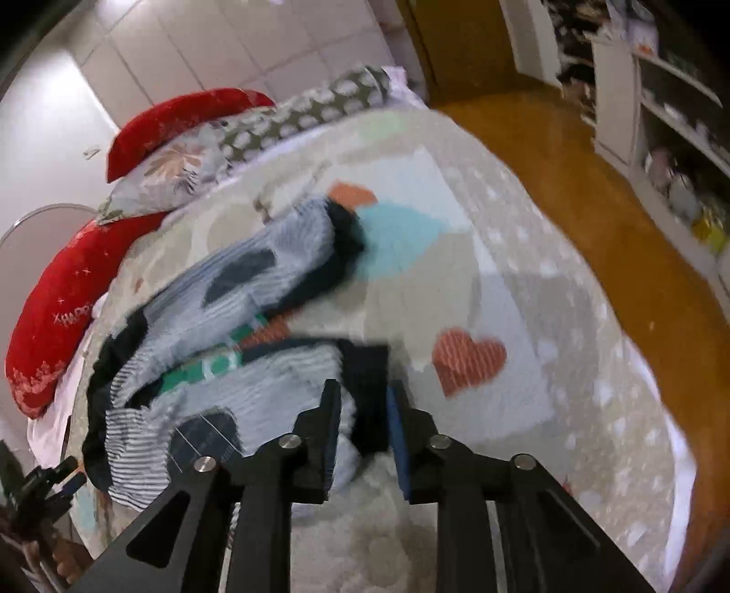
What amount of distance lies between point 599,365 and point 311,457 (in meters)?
0.17

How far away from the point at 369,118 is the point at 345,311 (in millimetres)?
411

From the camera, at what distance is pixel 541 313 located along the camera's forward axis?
0.16 metres

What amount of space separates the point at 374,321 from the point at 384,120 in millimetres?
389

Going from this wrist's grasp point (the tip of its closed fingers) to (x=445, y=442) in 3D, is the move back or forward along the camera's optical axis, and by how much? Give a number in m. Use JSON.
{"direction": "back", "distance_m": 0.051}

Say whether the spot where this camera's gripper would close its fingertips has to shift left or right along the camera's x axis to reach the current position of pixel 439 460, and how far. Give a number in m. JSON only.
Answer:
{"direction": "right", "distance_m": 0.022}

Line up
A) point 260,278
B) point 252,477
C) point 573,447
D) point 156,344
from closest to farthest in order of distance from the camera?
point 252,477 → point 573,447 → point 260,278 → point 156,344

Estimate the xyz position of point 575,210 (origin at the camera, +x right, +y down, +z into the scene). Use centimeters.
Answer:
(85.2, -41.2, 81.6)

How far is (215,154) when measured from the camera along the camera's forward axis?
1.967 feet

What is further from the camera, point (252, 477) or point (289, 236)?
point (289, 236)

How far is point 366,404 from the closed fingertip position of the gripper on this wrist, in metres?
0.03

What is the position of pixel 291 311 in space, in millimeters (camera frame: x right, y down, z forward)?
(-57, -2, 227)

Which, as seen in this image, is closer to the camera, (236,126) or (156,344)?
(156,344)

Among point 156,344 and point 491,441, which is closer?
point 491,441

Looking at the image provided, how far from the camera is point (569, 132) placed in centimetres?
108.9

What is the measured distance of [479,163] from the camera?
0.26 meters

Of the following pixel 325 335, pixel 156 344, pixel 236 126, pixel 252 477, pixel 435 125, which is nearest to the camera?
pixel 252 477

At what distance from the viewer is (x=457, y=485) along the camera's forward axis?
0.06 meters

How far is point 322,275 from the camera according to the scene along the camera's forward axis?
0.695ft

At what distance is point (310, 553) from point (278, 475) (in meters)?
0.12

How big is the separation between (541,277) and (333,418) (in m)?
0.17

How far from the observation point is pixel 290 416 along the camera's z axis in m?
0.17

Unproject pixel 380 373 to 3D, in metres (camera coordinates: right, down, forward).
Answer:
(0.011, 0.033, 0.154)

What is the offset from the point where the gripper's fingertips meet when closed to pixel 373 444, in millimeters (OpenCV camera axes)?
(6, 37, 18)

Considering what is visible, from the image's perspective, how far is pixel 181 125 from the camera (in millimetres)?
580

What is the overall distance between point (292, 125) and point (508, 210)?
509 mm

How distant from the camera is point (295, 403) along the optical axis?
0.569 ft
